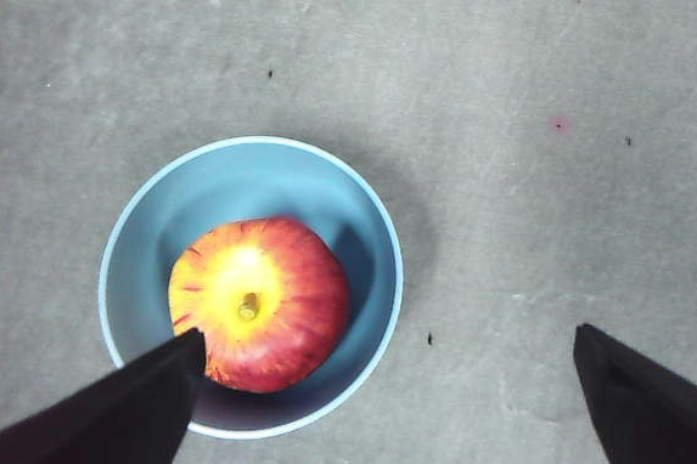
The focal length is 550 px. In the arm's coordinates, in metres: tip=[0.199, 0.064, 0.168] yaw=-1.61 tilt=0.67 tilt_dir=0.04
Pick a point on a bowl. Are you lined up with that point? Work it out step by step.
Bowl: at (151, 215)
Going straight down, the gripper lands at: (408, 364)
Gap right in the picture ~ -0.110 m
Gap up in the picture ~ 0.060 m
Picture right, in the arm's axes = (cos(yaw), sin(yaw)) = (cos(-1.61), sin(-1.61)) = (-0.039, -0.999)
Picture up, in the arm's axes = (-sin(yaw), cos(yaw)) = (0.999, -0.039)
Move = gap right * picture right + gap up * picture up = -0.110 * (-0.039, -0.999) + 0.060 * (0.999, -0.039) = (0.064, 0.108) m
Target = tip + move = (0.199, 0.064) + (0.064, 0.108) = (0.263, 0.172) m
Length of the move = sqrt(0.064**2 + 0.108**2) = 0.126 m
Lined up (within 0.02 m)? 0.126 >= 0.02, so no
